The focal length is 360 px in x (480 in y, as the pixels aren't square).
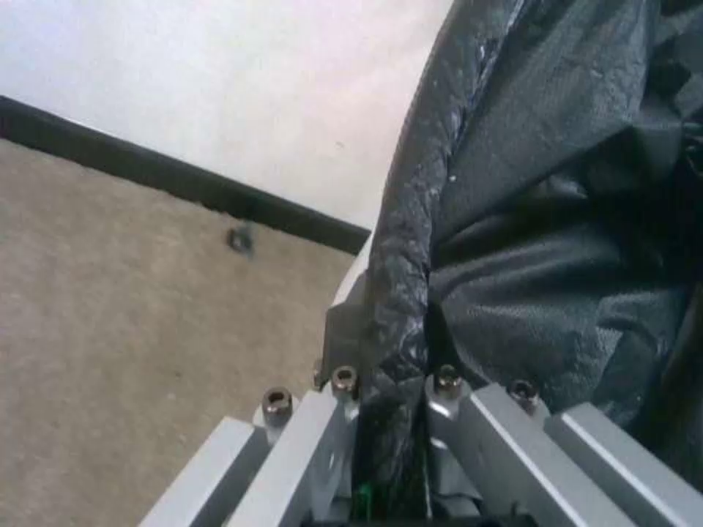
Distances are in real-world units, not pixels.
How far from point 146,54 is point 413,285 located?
423 millimetres

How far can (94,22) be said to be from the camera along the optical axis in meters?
0.369

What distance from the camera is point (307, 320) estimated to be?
567 millimetres

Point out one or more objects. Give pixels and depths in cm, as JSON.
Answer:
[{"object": "folded bag", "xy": [528, 219], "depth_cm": 16.3}]

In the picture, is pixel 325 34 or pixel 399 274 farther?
pixel 325 34

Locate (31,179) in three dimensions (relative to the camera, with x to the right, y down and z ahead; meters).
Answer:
(-0.410, -0.084, 0.454)

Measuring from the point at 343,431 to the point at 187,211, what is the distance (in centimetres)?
51.2

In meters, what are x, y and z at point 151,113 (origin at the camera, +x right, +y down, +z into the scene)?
(-0.251, -0.145, 0.447)

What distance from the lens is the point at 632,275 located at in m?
0.170

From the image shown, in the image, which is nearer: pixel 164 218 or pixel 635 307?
pixel 635 307

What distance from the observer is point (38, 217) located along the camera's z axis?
1.456 feet

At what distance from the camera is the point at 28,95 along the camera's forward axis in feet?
1.403

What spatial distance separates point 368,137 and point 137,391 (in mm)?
374

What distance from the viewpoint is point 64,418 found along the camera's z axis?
384 mm

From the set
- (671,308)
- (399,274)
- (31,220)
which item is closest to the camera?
(399,274)

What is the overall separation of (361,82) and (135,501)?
436 millimetres

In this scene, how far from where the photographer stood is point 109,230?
0.475 metres

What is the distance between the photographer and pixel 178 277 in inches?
19.49
